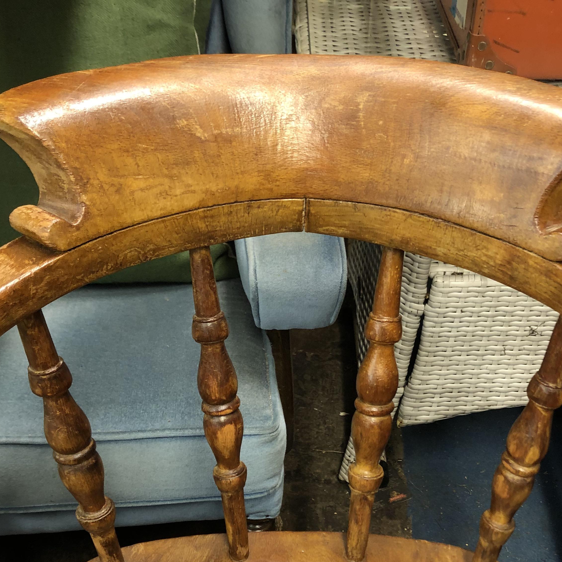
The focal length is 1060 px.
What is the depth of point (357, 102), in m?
0.700
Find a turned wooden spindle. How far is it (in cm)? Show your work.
Location: (375, 400)
Endpoints: (355, 560), (391, 247)
Apparent span = sqrt((391 - 355)**2 + (560 - 247)**2) = 315 px
True span ~ 23.0 cm
Depth = focal length * true span / apparent span = 1060 * 23.0 / 315 = 77.4 cm
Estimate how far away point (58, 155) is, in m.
0.662
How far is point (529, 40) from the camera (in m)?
1.148
